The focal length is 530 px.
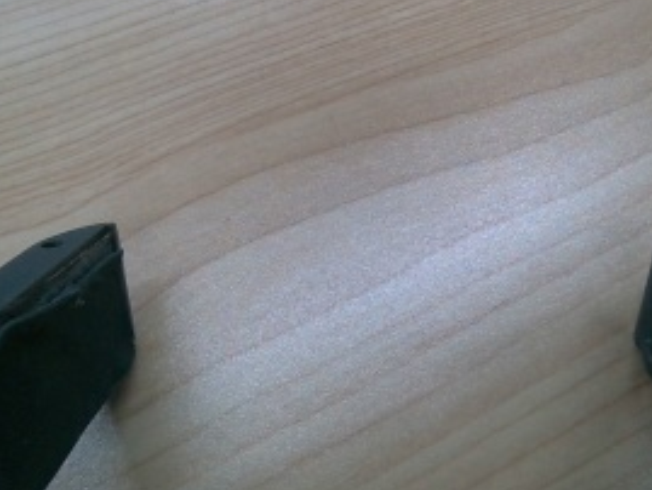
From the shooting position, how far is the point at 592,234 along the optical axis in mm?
131

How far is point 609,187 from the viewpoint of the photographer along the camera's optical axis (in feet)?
0.444

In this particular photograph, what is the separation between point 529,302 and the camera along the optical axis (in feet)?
0.414

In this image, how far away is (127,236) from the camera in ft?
0.445

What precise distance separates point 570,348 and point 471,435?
0.032 meters

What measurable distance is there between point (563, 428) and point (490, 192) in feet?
0.196

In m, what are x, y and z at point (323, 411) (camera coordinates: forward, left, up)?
(0.120, 0.000, -0.038)

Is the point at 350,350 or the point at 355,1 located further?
the point at 355,1

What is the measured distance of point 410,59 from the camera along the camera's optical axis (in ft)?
0.494

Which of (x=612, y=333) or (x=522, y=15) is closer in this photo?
(x=612, y=333)

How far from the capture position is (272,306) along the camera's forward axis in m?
0.128

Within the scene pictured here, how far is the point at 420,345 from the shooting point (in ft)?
0.406

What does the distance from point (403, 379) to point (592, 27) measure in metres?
0.118

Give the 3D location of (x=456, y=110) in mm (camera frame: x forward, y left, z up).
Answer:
(145, -37, 37)

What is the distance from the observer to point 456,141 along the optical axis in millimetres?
141

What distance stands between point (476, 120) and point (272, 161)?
57 mm

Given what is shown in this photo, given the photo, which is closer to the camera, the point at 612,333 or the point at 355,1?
the point at 612,333

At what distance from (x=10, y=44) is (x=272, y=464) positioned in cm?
13.9

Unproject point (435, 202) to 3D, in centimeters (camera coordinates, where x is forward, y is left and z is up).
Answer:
(13.6, -2.9, 1.1)

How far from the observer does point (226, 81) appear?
5.90 inches

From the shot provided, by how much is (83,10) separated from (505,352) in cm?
15.4
